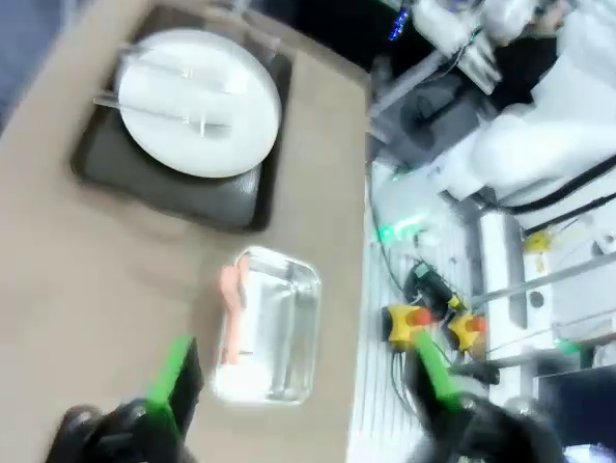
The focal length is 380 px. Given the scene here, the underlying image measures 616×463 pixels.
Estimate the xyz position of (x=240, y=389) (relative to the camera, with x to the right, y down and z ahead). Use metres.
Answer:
(-0.086, 0.202, 0.447)

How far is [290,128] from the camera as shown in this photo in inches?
25.37

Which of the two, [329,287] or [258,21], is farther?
[258,21]

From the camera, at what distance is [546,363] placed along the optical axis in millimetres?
1072

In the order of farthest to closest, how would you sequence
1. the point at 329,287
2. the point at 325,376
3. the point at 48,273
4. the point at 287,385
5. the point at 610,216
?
the point at 610,216, the point at 329,287, the point at 325,376, the point at 287,385, the point at 48,273

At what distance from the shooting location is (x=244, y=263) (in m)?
0.464

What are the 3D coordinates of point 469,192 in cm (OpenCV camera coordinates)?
(35.5, -8.6, 77.8)

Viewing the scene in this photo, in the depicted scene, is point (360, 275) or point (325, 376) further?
point (360, 275)

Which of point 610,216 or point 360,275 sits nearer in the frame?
point 360,275

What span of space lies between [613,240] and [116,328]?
1.566m

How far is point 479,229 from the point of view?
1113 mm

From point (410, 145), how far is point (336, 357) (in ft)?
6.074

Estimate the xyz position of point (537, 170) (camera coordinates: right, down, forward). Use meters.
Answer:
(0.431, -0.115, 0.612)

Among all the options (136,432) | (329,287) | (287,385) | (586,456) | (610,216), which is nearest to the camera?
(136,432)

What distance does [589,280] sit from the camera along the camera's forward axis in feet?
3.931

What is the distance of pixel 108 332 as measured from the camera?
38.5 cm

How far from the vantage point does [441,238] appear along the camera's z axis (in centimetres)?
103.3

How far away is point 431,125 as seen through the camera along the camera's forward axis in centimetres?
241.6

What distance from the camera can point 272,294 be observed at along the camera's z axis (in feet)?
1.710

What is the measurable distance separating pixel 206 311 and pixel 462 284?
806 millimetres

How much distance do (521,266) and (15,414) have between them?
55.44 inches

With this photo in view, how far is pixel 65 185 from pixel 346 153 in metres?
0.489

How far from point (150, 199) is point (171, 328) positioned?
0.169 meters
